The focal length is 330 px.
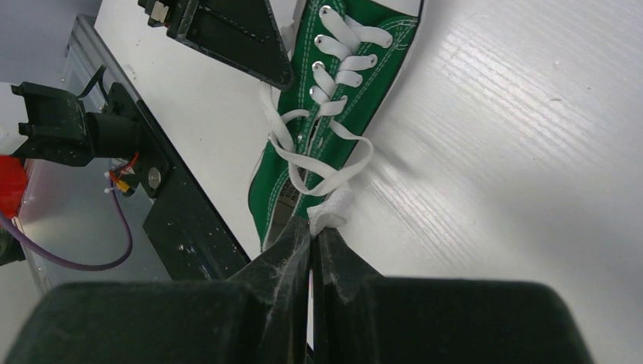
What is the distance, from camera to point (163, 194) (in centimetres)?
46.7

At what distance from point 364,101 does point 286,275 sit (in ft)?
0.65

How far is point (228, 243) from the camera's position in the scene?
400 mm

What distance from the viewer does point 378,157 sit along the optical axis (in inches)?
11.44

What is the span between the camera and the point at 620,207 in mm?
206

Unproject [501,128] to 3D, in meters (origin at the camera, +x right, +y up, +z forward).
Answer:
(0.129, 0.039, 0.239)

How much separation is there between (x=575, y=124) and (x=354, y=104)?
14.6 cm

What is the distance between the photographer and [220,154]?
40.2cm

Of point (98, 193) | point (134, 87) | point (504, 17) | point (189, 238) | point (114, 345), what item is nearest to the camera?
point (114, 345)

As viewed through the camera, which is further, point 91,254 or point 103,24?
point 91,254

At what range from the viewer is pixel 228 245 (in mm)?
400

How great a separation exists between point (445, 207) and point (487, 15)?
0.14 m

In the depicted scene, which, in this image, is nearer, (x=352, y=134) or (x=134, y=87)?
(x=352, y=134)

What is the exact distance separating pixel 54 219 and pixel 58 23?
0.40 metres

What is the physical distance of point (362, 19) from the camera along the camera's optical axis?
9.21 inches

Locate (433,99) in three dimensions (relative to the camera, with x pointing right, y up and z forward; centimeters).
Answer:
(8.8, 6.5, 26.4)

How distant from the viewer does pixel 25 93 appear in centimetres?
36.5

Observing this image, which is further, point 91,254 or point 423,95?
point 91,254

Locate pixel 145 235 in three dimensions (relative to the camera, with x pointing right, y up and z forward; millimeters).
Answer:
(-266, -81, 499)

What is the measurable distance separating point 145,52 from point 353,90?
0.39 meters

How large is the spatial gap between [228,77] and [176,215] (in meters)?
0.20

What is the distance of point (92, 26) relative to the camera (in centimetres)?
57.5

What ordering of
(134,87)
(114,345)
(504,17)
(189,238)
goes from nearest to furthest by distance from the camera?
(114,345)
(504,17)
(189,238)
(134,87)
